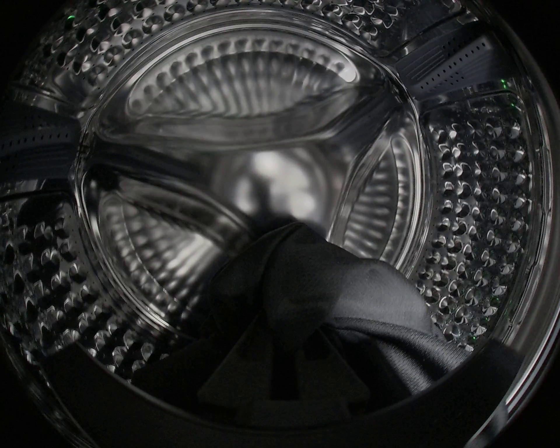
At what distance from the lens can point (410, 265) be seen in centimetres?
20.7

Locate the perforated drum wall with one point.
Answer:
[479, 193]

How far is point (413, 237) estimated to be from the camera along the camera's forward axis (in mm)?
210

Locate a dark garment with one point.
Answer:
(339, 286)
